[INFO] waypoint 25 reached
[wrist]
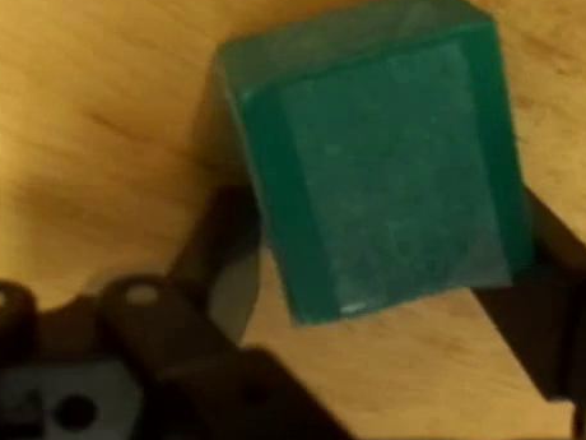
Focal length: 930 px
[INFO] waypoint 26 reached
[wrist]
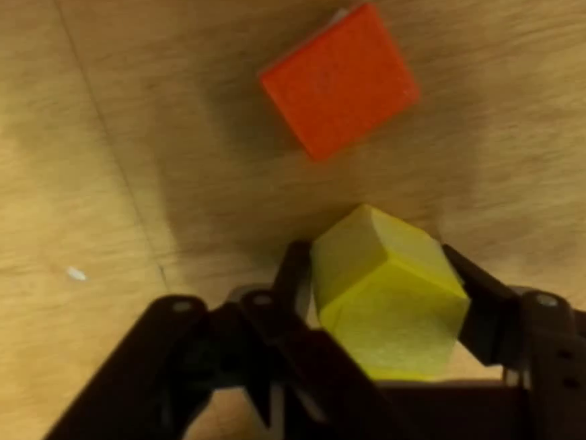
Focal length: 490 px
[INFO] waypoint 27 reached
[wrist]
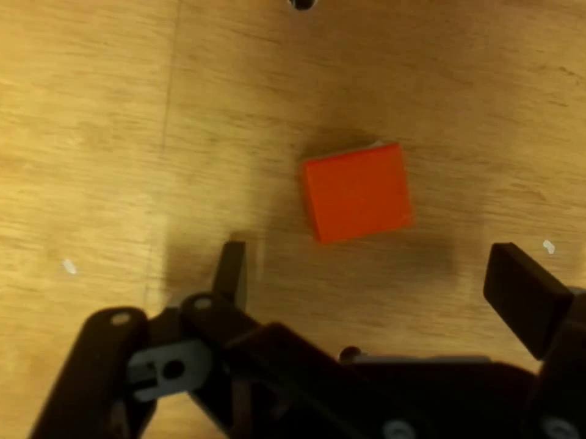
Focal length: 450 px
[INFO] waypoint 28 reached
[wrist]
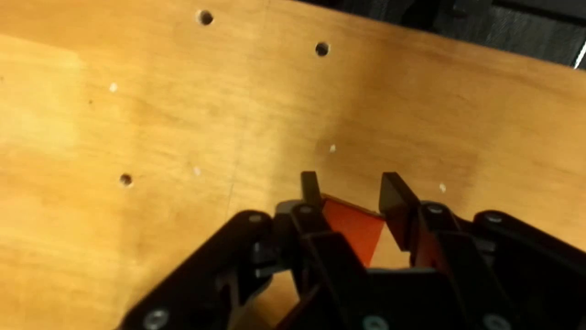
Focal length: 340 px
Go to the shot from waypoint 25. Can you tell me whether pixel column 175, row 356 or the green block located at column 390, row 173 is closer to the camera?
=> pixel column 175, row 356
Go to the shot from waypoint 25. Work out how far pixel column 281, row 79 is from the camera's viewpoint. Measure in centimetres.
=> 13.2
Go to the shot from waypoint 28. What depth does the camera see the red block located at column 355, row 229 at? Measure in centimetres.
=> 15.6
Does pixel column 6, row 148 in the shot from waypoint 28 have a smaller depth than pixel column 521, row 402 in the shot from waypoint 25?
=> Nope
